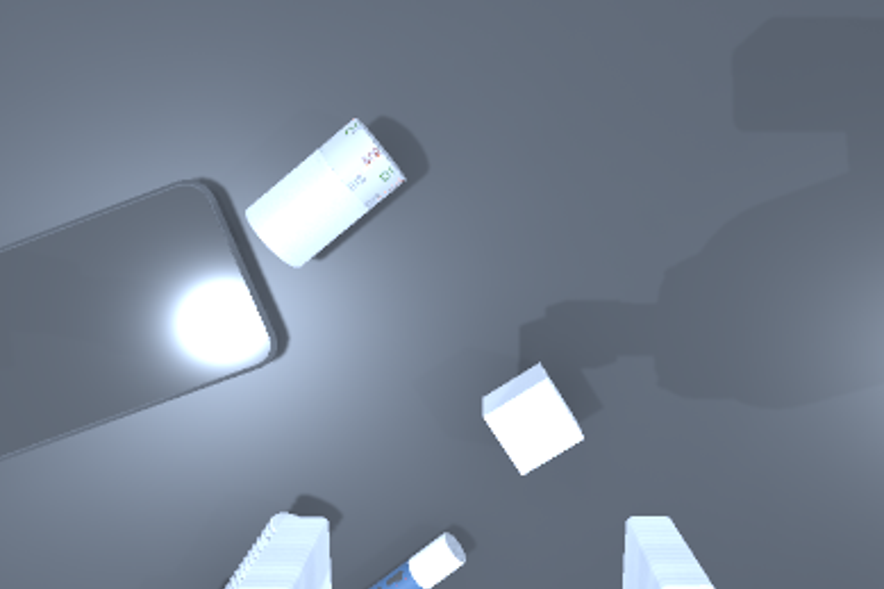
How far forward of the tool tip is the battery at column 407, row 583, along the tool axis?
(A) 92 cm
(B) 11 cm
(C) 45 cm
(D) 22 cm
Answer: B
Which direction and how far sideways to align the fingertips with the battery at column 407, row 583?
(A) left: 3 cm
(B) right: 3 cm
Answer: A
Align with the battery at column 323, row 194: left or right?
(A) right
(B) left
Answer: B
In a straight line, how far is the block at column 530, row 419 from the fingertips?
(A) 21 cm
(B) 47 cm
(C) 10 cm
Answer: C
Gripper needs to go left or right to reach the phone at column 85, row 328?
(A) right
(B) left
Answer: B
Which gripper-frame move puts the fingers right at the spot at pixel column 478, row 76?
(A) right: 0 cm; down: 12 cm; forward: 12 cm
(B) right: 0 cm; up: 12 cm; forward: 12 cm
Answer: B
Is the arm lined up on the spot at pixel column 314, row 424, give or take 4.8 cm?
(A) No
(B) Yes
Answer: A
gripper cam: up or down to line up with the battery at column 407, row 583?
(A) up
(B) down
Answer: B
